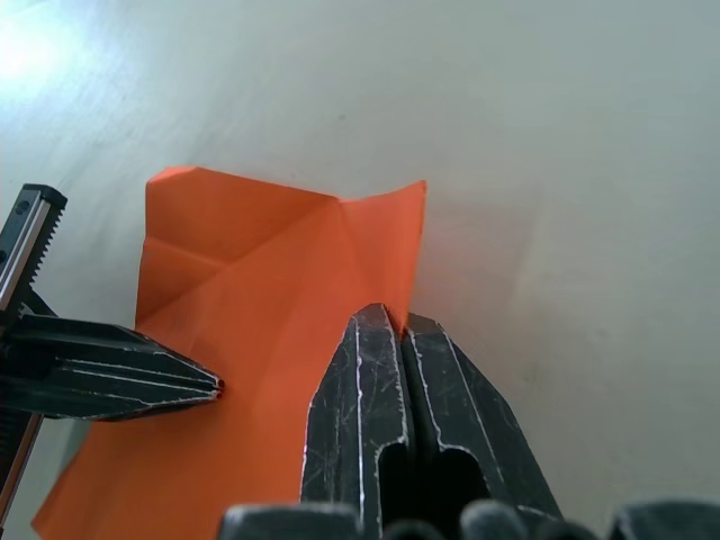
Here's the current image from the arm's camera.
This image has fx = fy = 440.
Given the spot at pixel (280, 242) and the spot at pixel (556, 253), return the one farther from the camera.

The spot at pixel (280, 242)

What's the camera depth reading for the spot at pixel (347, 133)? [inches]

6.5 in

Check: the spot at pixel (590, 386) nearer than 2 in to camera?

No

